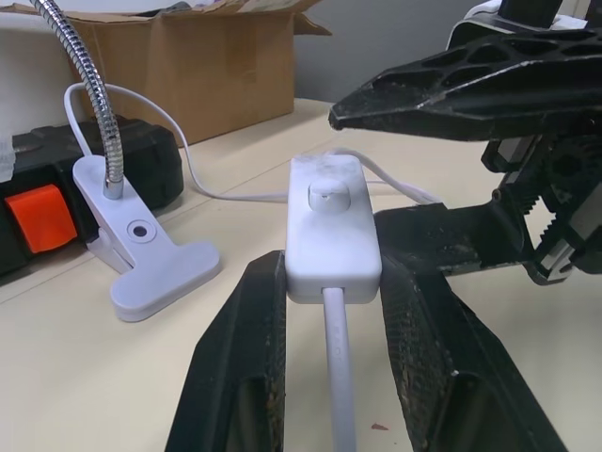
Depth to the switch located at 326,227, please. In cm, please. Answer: About 9.5 cm from the camera.
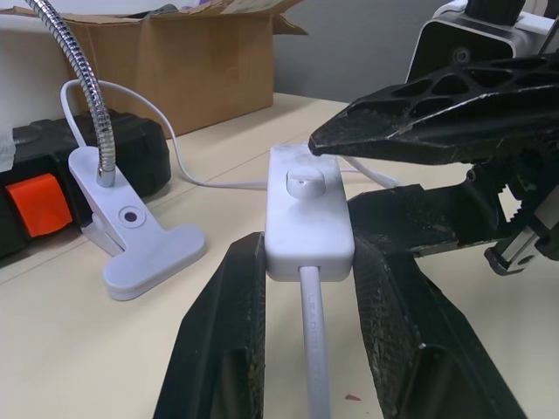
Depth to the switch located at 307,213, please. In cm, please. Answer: About 9.7 cm from the camera.
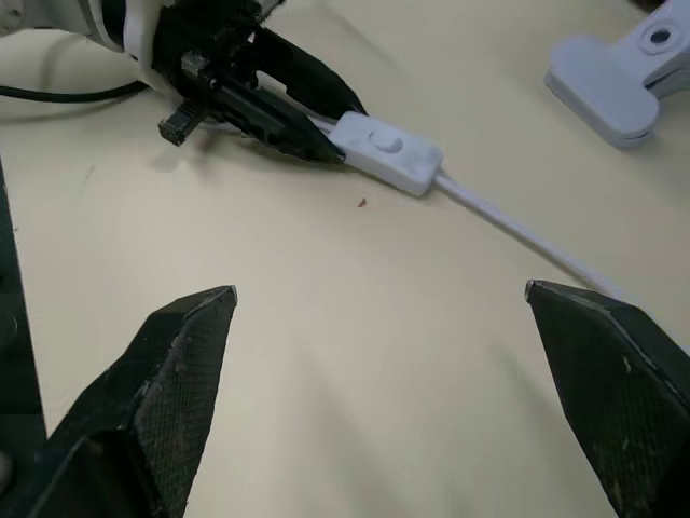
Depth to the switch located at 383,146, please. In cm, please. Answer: About 21.4 cm from the camera.
